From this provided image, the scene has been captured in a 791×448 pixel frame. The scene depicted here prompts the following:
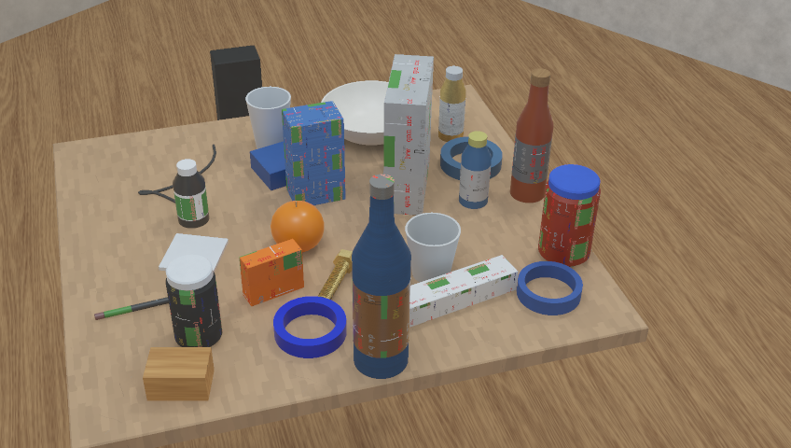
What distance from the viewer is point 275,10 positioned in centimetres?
433.4

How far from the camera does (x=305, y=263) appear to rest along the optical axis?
155.4 centimetres

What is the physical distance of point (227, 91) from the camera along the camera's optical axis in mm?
2901

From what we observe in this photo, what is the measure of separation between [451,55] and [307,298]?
2714mm

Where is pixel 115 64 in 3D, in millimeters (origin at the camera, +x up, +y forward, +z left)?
(624, 3929, 1101)

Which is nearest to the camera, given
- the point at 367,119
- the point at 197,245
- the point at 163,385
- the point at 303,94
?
the point at 163,385

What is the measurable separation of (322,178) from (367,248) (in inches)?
16.69

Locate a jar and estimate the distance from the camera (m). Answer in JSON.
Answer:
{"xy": [569, 215], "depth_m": 1.489}

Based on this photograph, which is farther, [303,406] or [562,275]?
[562,275]

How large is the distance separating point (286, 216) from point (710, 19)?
286.4 centimetres

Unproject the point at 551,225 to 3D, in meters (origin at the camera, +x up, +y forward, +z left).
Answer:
(-0.002, 1.517, -0.237)

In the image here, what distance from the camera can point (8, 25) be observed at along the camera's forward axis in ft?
13.316

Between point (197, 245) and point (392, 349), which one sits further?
point (197, 245)

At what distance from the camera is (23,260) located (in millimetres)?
2965

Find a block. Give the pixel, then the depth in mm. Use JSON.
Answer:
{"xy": [178, 373], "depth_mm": 1304}

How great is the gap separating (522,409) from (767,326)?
77.8 cm

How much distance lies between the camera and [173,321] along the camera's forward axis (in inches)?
54.29

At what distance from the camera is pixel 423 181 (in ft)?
5.347

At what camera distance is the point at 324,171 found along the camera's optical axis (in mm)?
1641
